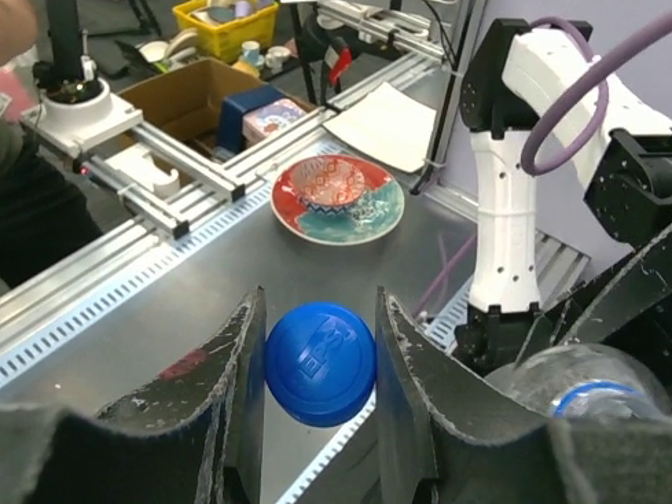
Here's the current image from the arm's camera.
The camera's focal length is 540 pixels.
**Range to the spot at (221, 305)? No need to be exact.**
About 0.75 meters.

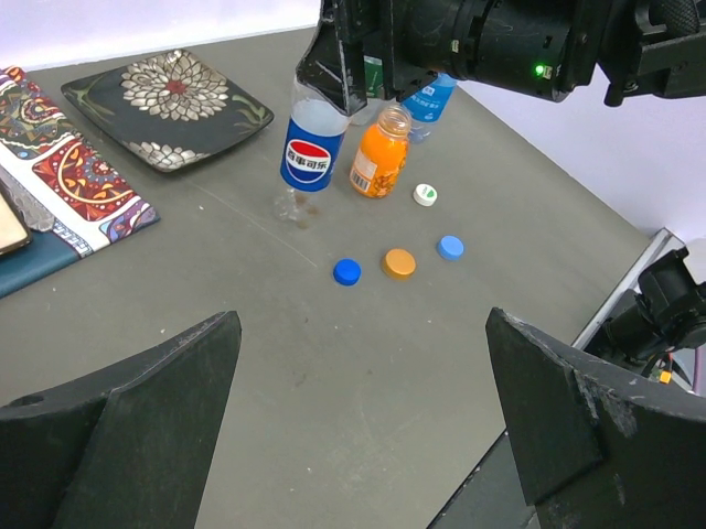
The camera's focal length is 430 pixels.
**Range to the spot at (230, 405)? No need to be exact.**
About 0.38 meters.

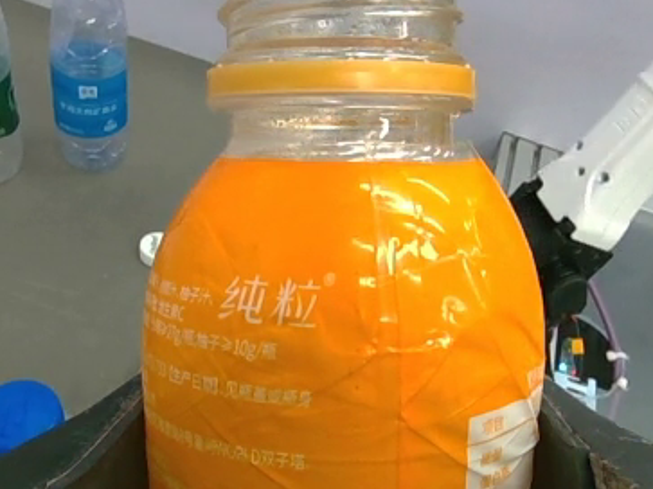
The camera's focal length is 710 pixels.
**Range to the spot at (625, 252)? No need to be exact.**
About 0.75 meters.

